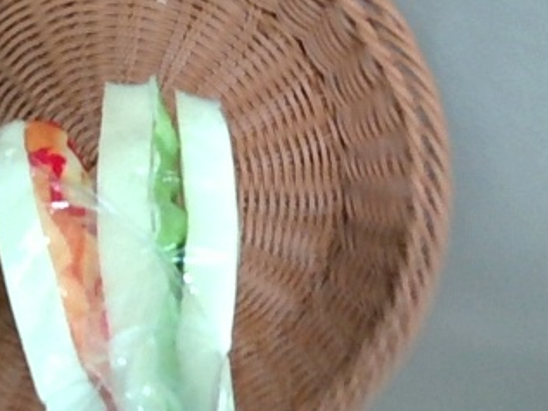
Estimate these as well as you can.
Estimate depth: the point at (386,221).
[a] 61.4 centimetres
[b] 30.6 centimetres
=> b
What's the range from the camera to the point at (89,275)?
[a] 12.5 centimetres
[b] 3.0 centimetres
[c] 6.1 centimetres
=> a
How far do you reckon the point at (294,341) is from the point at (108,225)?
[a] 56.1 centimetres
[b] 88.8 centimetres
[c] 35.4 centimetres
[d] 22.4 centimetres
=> d
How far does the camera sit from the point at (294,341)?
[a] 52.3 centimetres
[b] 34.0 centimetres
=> b
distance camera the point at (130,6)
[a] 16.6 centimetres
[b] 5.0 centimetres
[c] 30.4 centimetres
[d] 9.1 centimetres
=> c
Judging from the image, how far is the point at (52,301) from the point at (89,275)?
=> 0.8 centimetres
